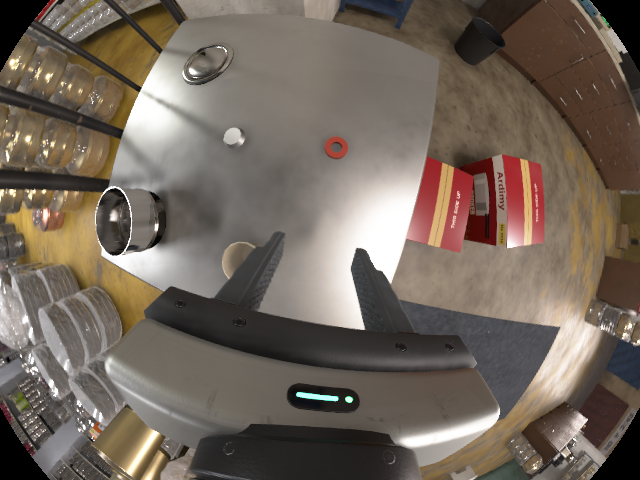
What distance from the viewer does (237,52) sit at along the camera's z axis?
261 millimetres

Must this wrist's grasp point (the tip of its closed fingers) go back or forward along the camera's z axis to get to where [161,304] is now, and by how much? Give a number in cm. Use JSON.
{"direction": "back", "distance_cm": 14.6}

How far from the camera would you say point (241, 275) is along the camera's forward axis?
0.377 feet

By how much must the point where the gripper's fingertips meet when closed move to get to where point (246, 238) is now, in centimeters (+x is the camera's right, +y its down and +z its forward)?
(-10.4, -1.3, 9.1)

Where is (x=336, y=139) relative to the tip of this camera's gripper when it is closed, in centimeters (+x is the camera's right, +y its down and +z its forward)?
(2.4, -15.1, 7.2)

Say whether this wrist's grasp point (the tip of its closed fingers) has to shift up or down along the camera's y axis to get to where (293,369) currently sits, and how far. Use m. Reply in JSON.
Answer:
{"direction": "down", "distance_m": 0.025}

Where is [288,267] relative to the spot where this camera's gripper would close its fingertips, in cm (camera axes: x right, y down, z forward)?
(-4.4, 2.8, 9.8)

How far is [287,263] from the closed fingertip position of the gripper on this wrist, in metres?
0.109

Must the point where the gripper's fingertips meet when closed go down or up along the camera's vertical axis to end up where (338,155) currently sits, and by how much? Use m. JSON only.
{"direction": "up", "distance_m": 0.127}

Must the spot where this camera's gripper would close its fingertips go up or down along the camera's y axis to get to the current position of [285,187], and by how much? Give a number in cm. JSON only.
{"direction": "up", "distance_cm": 8.4}

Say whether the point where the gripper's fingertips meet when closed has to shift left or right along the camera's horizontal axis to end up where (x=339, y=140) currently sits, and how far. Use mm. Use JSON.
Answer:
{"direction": "right", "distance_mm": 28}

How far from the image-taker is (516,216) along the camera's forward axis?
0.601 meters

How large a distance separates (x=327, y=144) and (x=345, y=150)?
0.086 ft

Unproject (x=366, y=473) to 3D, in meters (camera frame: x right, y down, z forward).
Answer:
(0.008, 0.042, 0.022)

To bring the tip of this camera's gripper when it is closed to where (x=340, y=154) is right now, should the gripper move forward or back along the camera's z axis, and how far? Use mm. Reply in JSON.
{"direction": "forward", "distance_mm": 74}

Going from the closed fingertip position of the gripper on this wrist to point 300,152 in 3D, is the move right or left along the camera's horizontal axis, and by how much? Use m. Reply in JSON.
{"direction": "left", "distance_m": 0.026}

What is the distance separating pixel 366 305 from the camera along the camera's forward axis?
0.450ft

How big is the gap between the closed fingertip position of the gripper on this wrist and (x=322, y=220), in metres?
0.099

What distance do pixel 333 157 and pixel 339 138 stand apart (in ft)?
0.098

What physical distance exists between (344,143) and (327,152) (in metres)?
0.028
